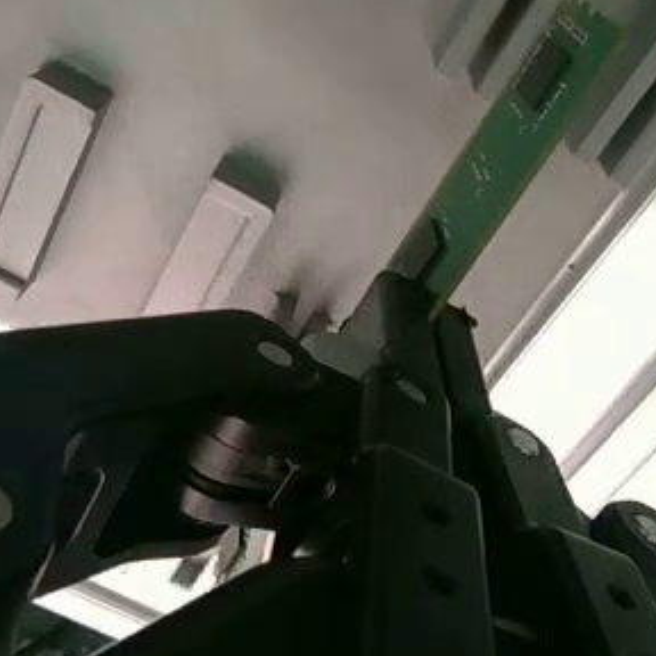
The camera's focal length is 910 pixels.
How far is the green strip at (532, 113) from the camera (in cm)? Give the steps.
True span ≈ 5.5 cm
Edge pixels: (420, 279), (599, 15)
Span in the image = √((599 − 420)² + (279 − 15)²) = 319 px
Depth = focal length × true span ÷ span in the image = 910 × 5.5 ÷ 319 = 15.7 cm
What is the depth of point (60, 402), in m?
0.092
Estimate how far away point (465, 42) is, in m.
0.198
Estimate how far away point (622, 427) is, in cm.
27.1
